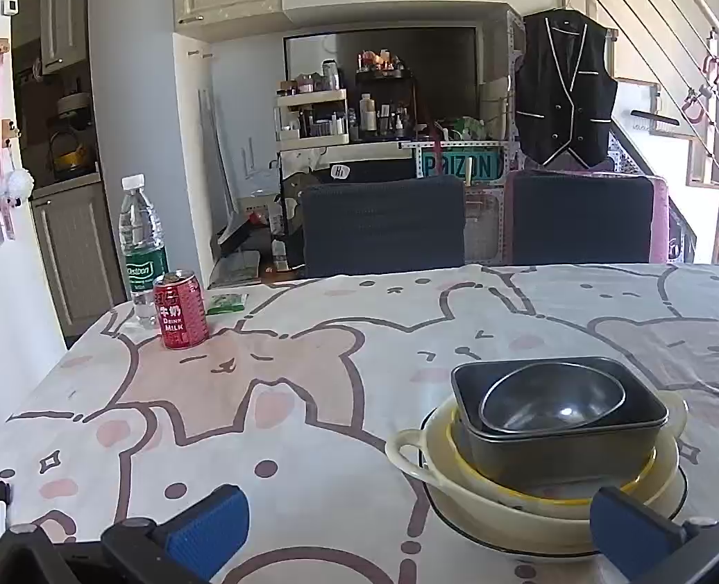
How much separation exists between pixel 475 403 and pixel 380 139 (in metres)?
2.15

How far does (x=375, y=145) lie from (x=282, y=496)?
207.1 centimetres

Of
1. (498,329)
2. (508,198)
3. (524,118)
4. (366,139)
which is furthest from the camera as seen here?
(366,139)

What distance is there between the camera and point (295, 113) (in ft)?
7.59

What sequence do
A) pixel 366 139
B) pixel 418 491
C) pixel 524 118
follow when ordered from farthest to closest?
pixel 366 139 → pixel 524 118 → pixel 418 491

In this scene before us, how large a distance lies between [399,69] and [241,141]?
3.154 feet

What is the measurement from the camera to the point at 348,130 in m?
2.36

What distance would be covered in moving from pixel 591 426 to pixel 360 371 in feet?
1.04

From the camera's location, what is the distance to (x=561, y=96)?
2.04 metres

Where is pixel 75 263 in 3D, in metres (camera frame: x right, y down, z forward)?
(-1.482, -0.194, 2.421)

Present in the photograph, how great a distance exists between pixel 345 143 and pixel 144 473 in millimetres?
2071

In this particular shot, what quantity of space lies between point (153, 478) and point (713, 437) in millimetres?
525

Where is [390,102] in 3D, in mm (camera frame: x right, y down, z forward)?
(127, -899, 2344)

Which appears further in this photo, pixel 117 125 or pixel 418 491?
pixel 117 125

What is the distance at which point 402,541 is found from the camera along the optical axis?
335 millimetres

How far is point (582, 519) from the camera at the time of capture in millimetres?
265

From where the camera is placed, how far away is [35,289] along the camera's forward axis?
3.908 ft

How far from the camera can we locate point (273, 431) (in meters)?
0.48

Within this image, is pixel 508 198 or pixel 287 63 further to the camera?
pixel 287 63

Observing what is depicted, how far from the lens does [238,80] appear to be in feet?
8.47

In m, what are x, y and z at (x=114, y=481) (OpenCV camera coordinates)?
(-0.233, 0.165, 0.420)

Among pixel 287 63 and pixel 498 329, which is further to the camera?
pixel 287 63

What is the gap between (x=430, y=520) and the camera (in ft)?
1.15
